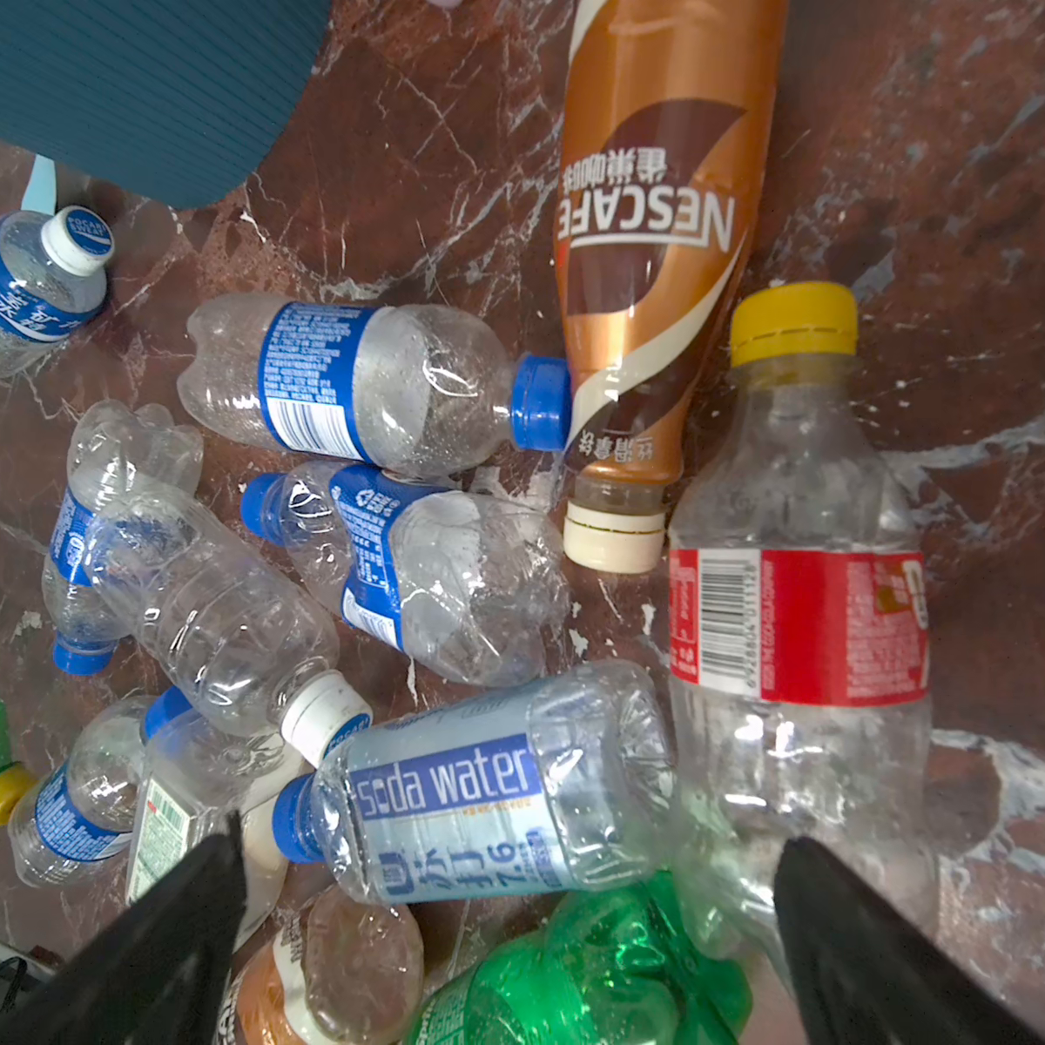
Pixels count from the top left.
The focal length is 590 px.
Q: If a vertical crop line were drawn between the white cap @ [79, 245] and the green bottle @ [607, 977], which side, right or left, should you keep to retain the green bottle @ [607, 977]?
A: right
Q: With +z pointing forward from the camera, does the blue-labelled bottle @ [509, 792] have the lesser z coordinate compared with the white cap @ [79, 245]?
A: yes
Q: In a mirrored copy of the camera image, which side of the blue-labelled bottle @ [509, 792] would the white cap @ [79, 245] appear on: right or left?
A: right
Q: A robot must accept the correct claim about distance to the camera. Which does it accept: the blue-labelled bottle @ [509, 792] is nearer or the white cap @ [79, 245] is nearer?
A: the blue-labelled bottle is nearer
Q: If you index the photo as a matrix with rows counted from the top, does the blue-labelled bottle @ [509, 792] sit in an earlier row than the brown bottle @ [671, 63]?
A: no
Q: If paint floods the photo upward from the bottom, does the green bottle @ [607, 977] stay clear of it longer than the blue-labelled bottle @ [509, 792]?
A: no
